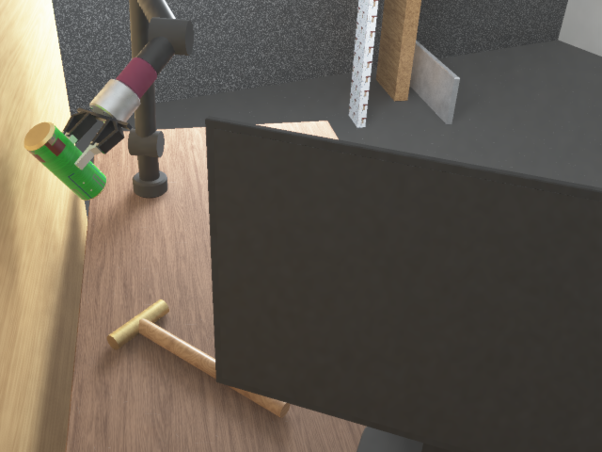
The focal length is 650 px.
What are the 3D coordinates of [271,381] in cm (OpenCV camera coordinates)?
(-3.7, 19.4, 81.1)

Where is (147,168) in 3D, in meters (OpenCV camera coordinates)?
(-0.326, -0.123, 1.382)

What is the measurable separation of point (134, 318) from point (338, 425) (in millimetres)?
370

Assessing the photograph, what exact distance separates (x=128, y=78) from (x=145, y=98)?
0.301 m

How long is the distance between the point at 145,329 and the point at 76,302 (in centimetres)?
51.4

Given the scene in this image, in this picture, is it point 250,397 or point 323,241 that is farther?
point 250,397

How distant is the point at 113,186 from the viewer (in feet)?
4.735

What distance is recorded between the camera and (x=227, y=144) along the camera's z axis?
65.1 cm

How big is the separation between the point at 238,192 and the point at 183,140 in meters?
1.015

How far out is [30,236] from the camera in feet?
3.413

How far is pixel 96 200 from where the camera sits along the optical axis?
1394 millimetres

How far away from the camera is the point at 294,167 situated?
639 mm

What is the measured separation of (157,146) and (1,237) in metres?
0.534

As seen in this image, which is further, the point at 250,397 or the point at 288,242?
the point at 250,397

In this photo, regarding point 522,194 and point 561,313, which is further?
point 561,313

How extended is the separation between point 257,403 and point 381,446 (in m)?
0.185

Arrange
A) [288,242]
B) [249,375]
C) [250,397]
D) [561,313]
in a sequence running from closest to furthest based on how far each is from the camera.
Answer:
[561,313] < [288,242] < [249,375] < [250,397]

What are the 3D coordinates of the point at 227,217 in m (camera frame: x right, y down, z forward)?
(-0.079, -0.010, 0.699)

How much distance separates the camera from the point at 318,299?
717 mm

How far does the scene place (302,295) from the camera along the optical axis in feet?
2.366

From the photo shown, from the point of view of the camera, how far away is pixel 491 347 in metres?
0.674

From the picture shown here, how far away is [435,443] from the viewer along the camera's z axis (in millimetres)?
773

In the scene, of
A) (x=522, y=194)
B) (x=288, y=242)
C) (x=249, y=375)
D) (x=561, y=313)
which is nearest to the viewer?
(x=522, y=194)
